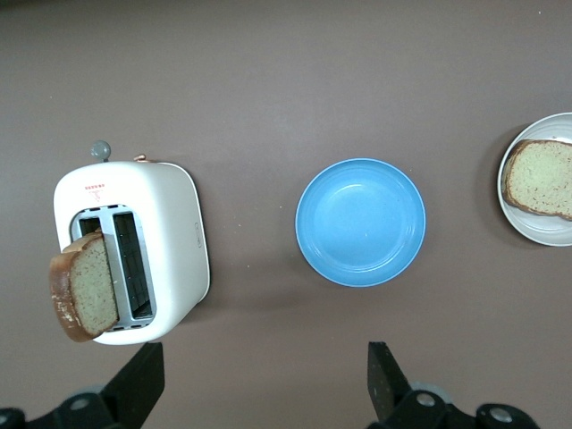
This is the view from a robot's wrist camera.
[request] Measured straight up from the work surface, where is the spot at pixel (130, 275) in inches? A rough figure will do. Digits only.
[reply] 6
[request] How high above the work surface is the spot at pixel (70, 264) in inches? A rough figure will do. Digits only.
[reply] 9
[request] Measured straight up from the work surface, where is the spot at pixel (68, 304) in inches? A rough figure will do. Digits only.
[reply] 9
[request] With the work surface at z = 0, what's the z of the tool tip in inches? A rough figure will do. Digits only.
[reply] 16
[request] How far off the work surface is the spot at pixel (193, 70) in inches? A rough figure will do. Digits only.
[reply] 0
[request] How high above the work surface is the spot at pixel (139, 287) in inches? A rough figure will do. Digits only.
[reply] 6
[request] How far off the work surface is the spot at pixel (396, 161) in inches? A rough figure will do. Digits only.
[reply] 0
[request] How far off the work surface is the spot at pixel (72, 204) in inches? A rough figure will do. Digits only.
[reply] 6
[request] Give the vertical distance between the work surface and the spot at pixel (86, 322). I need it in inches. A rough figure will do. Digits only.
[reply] 9
